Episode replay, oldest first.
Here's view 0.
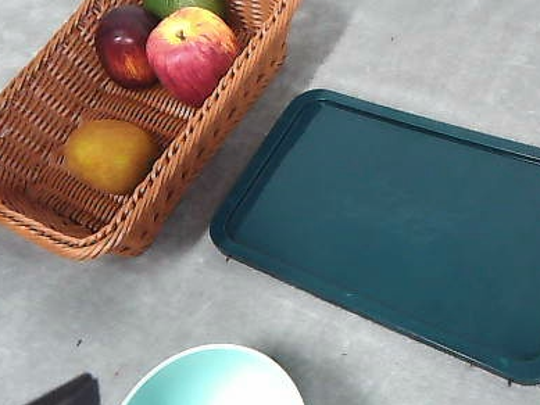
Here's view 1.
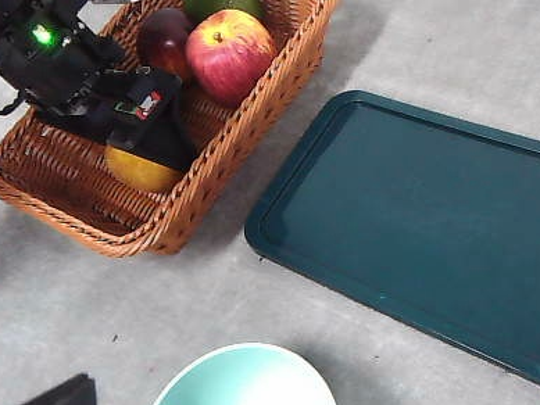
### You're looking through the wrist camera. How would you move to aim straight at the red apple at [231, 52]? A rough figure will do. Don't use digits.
Left by three inches, up by one inch

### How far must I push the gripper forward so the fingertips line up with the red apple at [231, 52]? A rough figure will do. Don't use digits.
Sixteen inches

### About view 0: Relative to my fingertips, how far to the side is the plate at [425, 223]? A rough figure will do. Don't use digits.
Right by three inches

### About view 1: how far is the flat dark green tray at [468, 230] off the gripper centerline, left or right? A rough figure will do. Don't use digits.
Right by four inches

